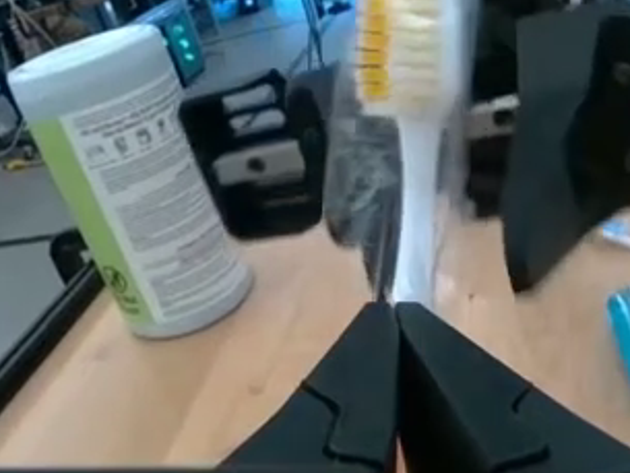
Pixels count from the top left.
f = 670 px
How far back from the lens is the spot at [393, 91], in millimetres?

119 millimetres

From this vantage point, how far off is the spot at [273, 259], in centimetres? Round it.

57 centimetres

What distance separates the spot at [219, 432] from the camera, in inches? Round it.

16 inches

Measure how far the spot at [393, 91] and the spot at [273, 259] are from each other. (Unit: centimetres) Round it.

45 centimetres

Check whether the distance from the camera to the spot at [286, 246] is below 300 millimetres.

No

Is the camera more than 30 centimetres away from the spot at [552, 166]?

No

